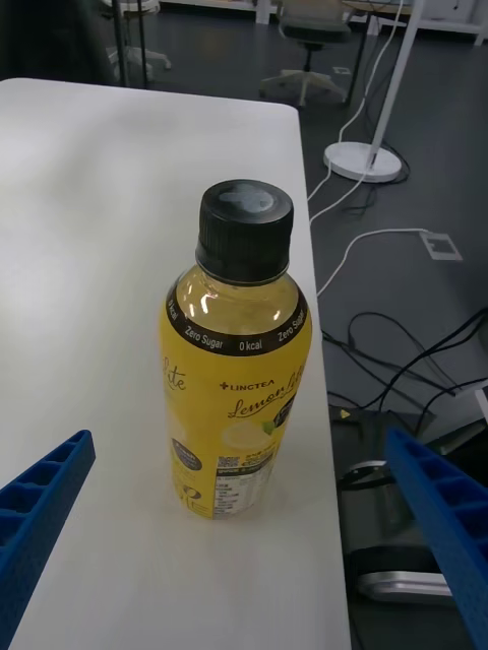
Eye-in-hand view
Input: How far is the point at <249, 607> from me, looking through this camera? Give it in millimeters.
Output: 223 mm.
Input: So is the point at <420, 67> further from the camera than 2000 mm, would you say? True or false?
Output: True.
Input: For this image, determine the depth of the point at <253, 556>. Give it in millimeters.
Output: 242 mm.
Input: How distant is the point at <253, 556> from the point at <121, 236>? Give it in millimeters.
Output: 360 mm.
